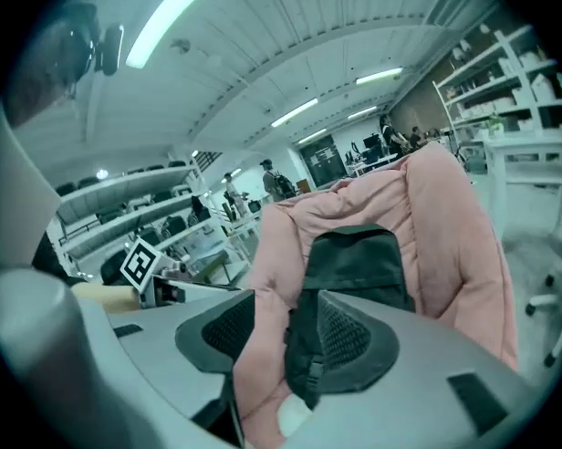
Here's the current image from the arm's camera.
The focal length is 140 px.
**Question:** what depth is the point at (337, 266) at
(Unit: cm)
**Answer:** 25.7 centimetres

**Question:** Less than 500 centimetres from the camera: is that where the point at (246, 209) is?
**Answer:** yes

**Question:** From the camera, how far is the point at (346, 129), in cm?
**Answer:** 452.7 centimetres

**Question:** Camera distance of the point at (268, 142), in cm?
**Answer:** 436.8 centimetres

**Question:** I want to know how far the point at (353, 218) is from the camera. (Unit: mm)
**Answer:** 358 millimetres

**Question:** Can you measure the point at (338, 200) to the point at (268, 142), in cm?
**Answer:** 488.8 centimetres

